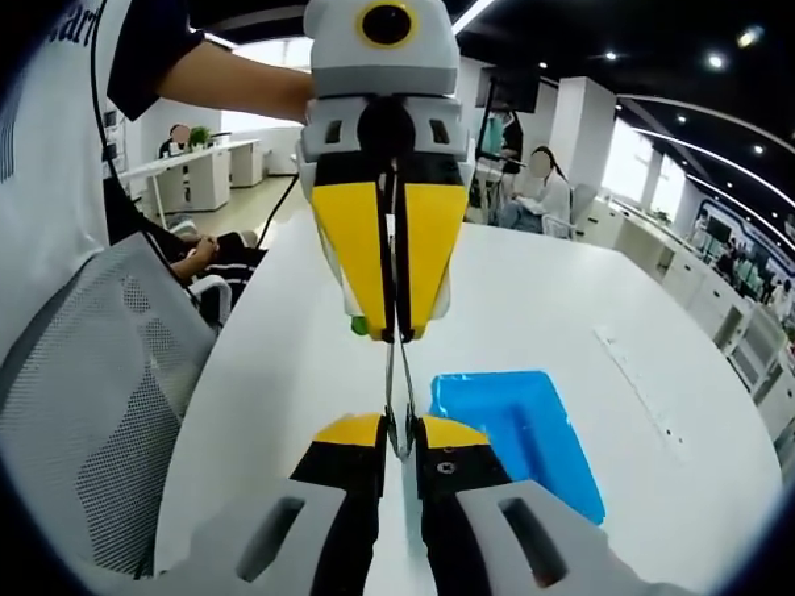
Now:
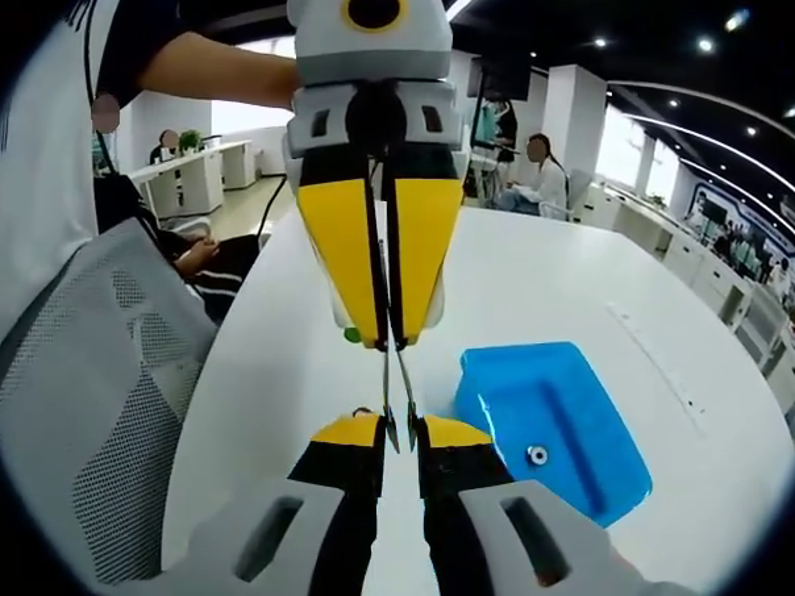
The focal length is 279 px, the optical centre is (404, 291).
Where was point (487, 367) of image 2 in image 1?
[458, 394]
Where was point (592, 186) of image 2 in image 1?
[597, 200]
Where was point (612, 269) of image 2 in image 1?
[606, 290]
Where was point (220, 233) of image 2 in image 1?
[226, 229]
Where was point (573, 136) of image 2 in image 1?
[580, 149]
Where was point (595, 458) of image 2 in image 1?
[558, 483]
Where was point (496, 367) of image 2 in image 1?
[467, 392]
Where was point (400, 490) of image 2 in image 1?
hidden
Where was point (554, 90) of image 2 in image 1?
[564, 102]
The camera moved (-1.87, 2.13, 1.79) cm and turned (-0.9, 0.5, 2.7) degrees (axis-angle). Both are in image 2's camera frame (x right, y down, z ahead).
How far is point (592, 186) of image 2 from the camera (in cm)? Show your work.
In image 1: (597, 200)
Lens distortion: too large to triangulate
Estimated depth: about 263.1 cm
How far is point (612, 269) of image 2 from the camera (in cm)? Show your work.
In image 1: (606, 290)
Lens distortion: too large to triangulate
Estimated depth: about 53.1 cm
